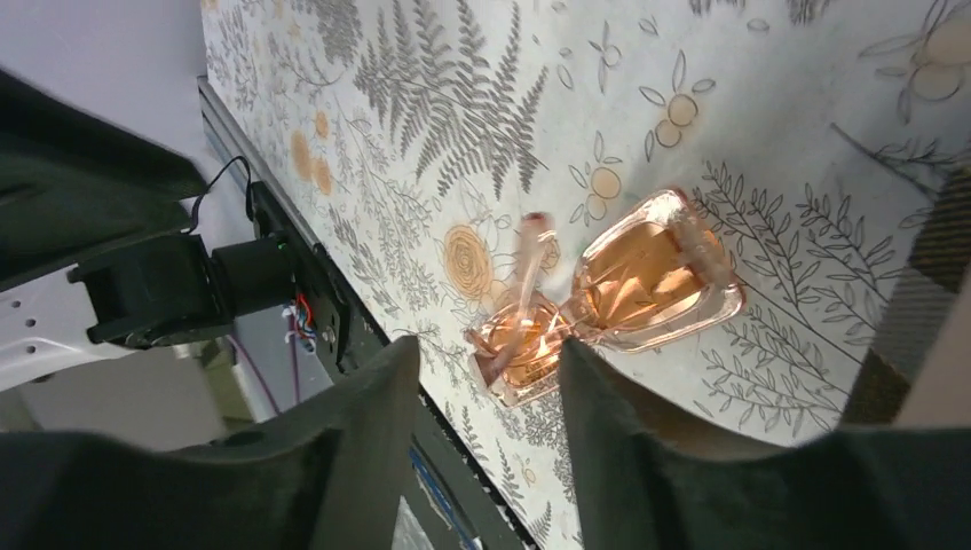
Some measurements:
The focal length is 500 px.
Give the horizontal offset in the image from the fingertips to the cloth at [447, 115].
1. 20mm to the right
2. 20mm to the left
2. 20mm to the left
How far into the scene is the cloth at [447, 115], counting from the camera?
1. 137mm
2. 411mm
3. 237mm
3. 237mm
